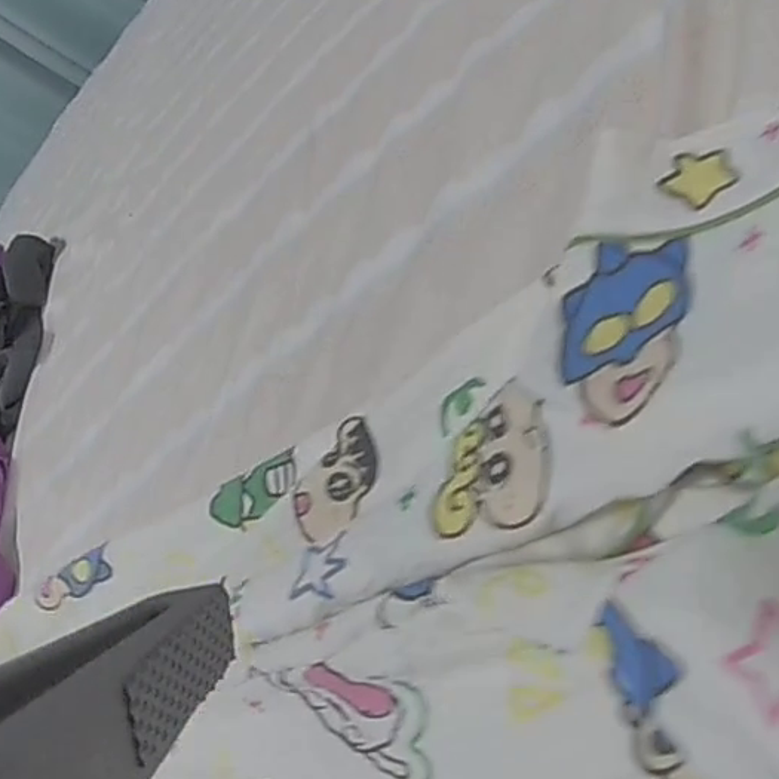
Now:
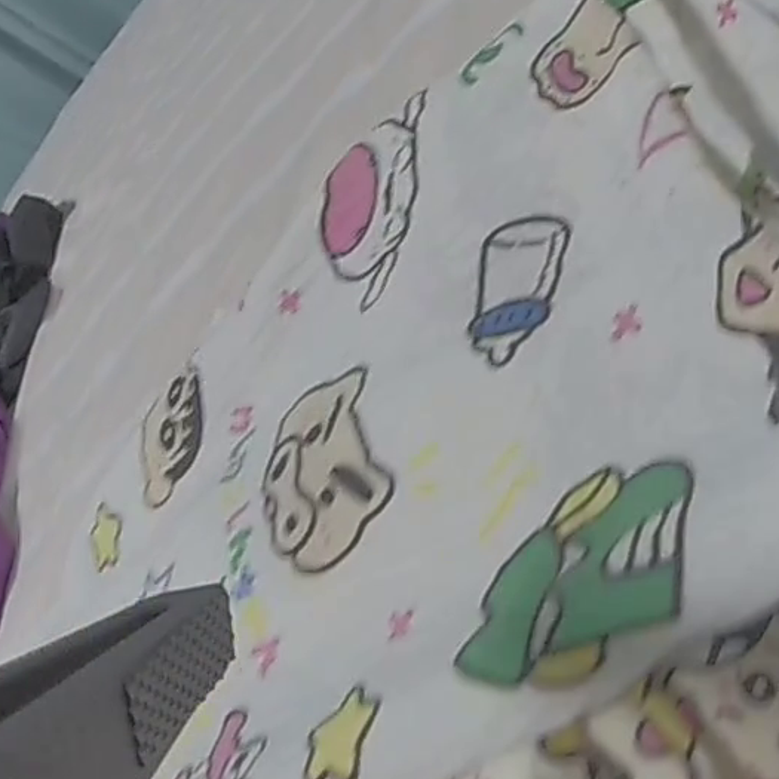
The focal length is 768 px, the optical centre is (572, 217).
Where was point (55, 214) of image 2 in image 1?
[46, 253]
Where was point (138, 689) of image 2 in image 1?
on the gripper
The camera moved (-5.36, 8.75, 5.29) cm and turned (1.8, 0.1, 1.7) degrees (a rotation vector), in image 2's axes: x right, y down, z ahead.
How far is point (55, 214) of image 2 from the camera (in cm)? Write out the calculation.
In image 1: (46, 253)
Lens distortion: too large to triangulate
Depth by eye ≈ 74.9 cm
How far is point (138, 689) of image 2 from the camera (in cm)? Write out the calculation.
In image 1: it moves with the camera, so can't triangulate
Depth by eye ≈ 7.0 cm
